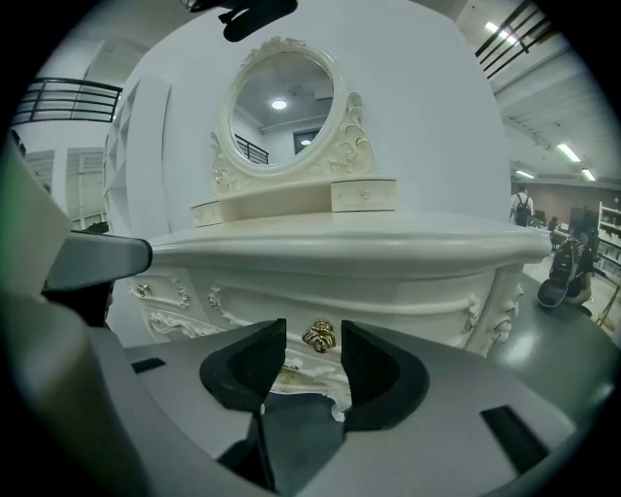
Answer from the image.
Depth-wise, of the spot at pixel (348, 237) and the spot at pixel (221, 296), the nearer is the spot at pixel (348, 237).
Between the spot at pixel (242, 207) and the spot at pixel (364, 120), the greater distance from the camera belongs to the spot at pixel (242, 207).
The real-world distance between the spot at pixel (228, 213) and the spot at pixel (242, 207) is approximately 5.5 centimeters.
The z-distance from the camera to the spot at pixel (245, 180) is 49.6 centimeters.
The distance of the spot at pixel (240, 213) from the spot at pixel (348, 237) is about 54.8 centimeters.
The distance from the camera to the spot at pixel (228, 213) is 47.5 centimeters.
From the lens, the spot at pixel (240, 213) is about 52.0 centimeters away.
